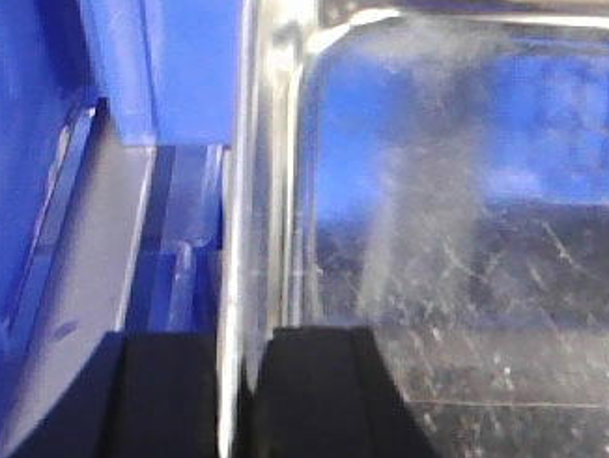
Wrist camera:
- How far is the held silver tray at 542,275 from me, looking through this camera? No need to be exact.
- 25 cm, roughly.
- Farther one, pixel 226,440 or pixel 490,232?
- Pixel 490,232 is farther.
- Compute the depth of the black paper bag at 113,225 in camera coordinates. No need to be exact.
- I can't see the black paper bag here.
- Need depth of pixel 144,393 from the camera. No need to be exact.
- 10 cm or so.
